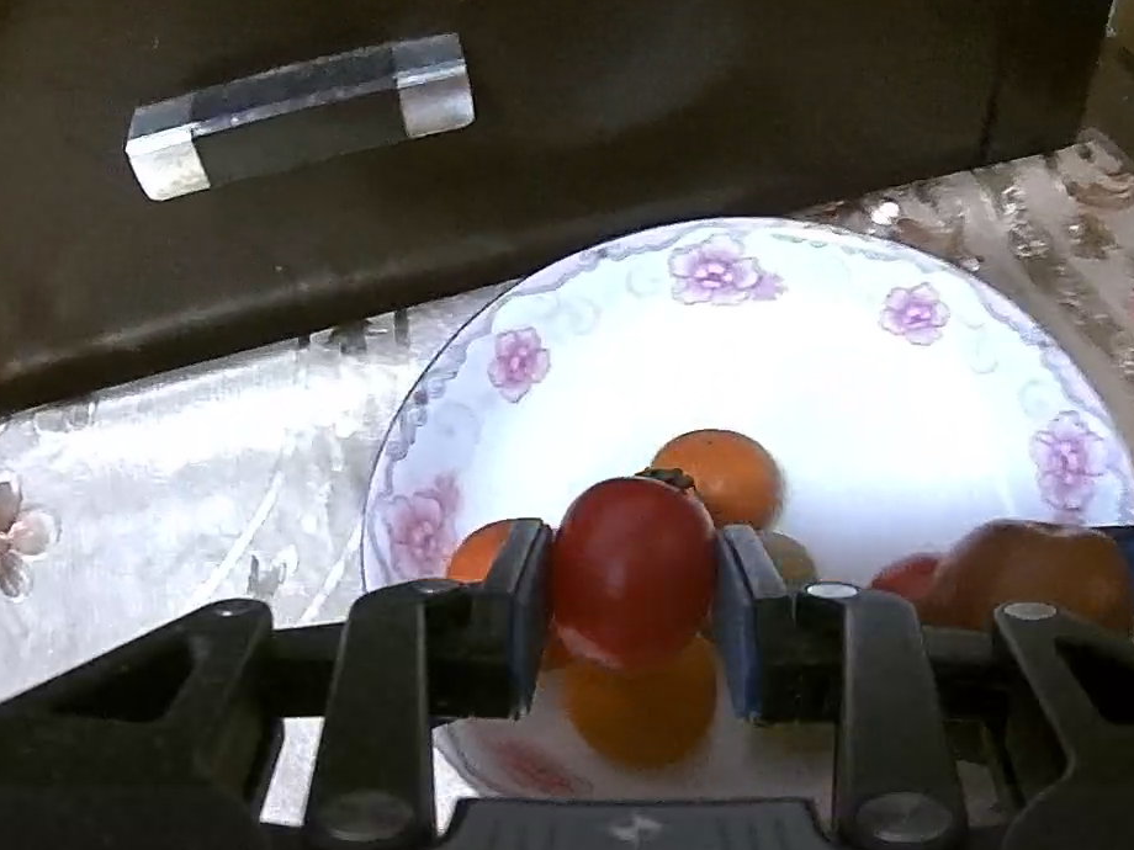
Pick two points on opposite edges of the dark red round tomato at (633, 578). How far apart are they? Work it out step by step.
True size ≈ 3.2 cm
Endpoints: (633, 477), (633, 671)
Size in the image = 671 − 477 = 194 px
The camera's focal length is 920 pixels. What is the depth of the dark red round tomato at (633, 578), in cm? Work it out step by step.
Depth = focal length × true size ÷ size in the image = 920 × 3.2 ÷ 194 = 15.2 cm
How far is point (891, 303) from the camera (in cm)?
25.1
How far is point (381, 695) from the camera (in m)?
0.078
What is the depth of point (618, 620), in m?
0.138
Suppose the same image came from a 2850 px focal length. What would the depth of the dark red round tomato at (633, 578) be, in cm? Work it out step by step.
Depth = focal length × true size ÷ size in the image = 2850 × 3.2 ÷ 194 = 47.0 cm
